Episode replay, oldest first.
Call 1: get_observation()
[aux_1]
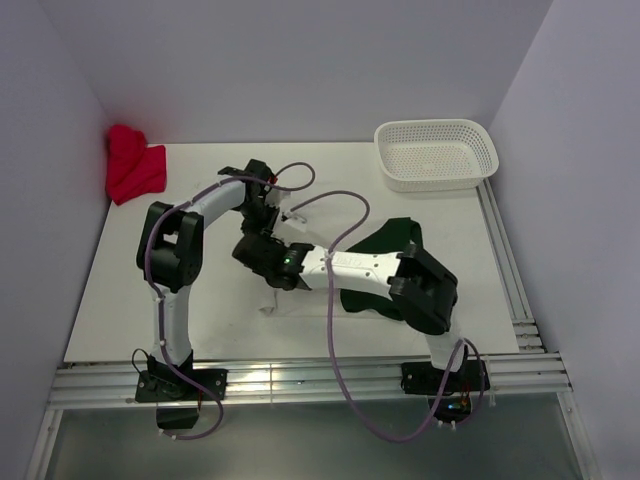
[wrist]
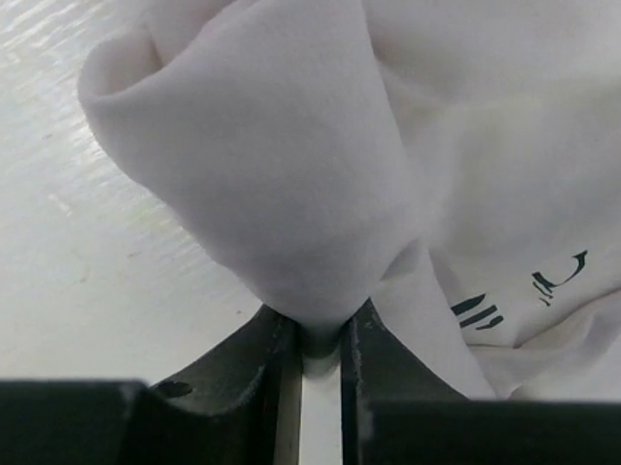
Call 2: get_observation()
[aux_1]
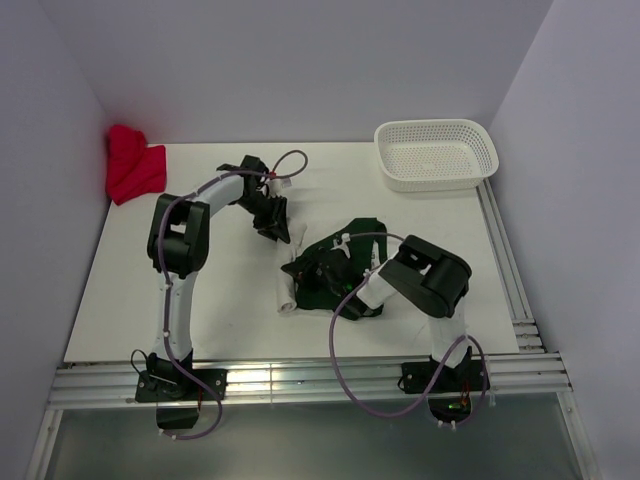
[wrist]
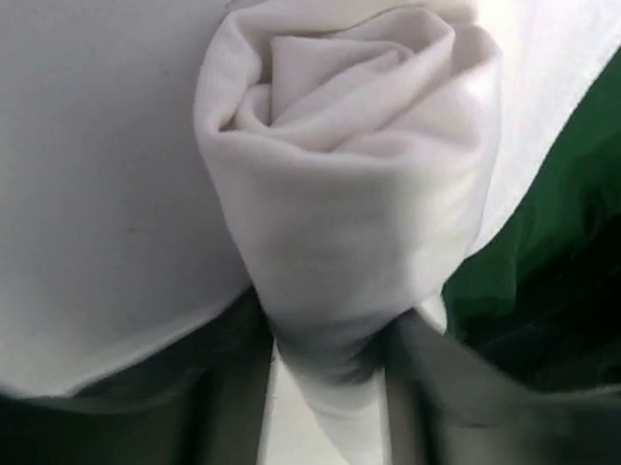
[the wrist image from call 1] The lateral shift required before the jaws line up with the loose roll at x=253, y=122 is 1.3 cm left.
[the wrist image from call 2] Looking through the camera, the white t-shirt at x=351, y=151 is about 10.4 cm away.
